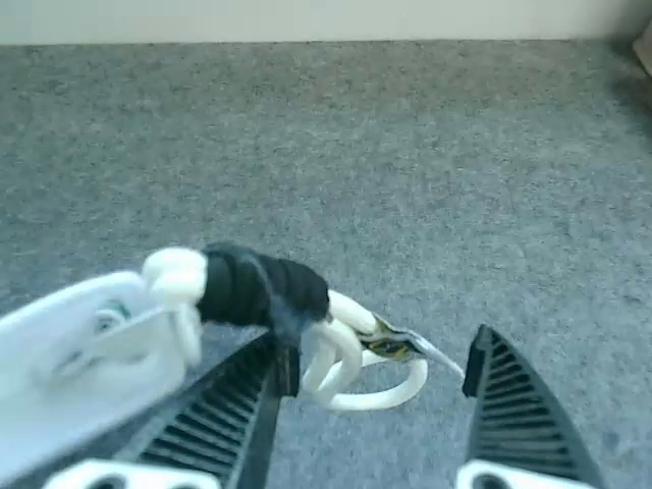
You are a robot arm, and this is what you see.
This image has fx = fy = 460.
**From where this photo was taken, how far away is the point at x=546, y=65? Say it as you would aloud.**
forty-three centimetres

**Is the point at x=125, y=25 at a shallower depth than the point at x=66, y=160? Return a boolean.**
false

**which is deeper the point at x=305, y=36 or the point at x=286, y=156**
the point at x=305, y=36

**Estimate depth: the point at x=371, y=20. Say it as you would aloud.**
forty-five centimetres

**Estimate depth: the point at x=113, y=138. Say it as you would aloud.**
thirty-six centimetres

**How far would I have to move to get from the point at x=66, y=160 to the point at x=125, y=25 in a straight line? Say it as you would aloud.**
sixteen centimetres

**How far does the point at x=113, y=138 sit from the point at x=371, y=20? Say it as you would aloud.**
twenty-six centimetres

